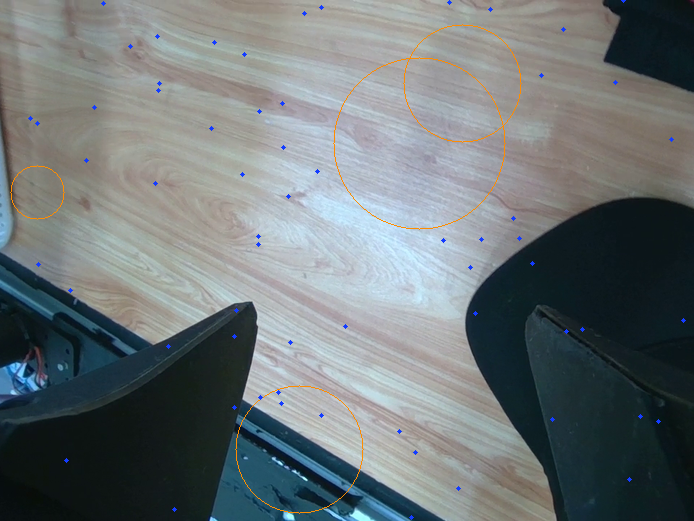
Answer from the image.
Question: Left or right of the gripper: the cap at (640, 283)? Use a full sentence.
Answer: To line up with the cap at (640, 283), the gripper must shift right.

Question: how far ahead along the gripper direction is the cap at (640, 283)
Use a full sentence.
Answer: The forward offset of the cap at (640, 283) from the gripper's fingertips along the gripper's axis is 6.1cm.

